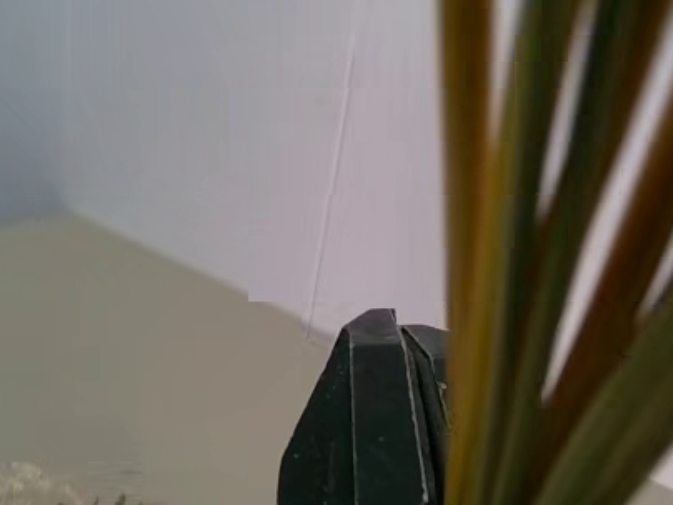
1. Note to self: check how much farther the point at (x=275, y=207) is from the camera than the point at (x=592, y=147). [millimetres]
Approximately 665 mm
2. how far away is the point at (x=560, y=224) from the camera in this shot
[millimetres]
Approximately 73 mm
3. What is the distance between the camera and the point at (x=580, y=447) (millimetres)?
Approximately 71 mm
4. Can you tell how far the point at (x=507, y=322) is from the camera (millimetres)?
Approximately 73 mm
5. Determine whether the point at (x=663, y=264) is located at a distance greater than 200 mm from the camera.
No
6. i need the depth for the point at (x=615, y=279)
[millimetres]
Approximately 78 mm
